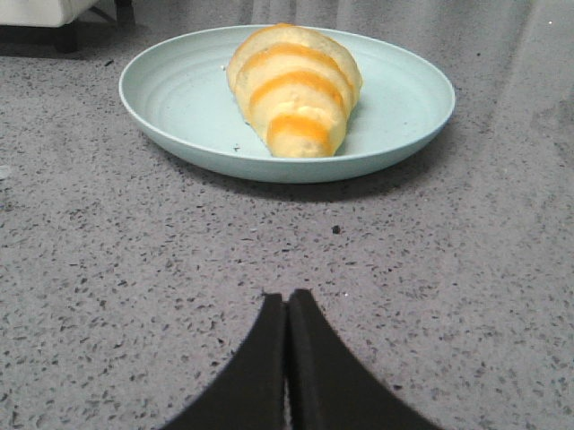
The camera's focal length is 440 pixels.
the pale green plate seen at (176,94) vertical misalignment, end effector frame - up 0.037 m
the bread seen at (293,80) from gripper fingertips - 0.159 m
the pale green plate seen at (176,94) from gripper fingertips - 0.223 m
